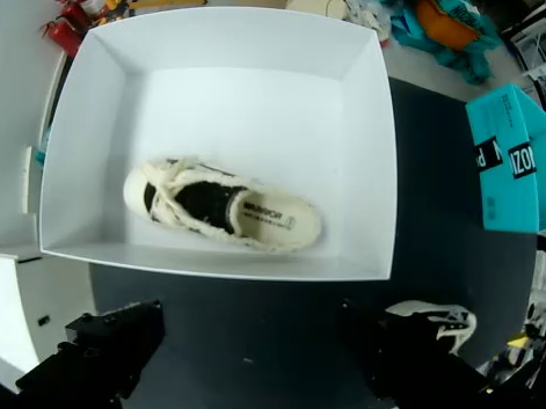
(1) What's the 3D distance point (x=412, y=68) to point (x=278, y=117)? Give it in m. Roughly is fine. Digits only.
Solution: 1.44
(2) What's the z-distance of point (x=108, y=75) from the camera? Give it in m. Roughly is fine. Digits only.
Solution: 0.28
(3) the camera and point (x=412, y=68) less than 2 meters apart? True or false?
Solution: True
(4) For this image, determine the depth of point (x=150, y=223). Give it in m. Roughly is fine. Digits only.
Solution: 0.33
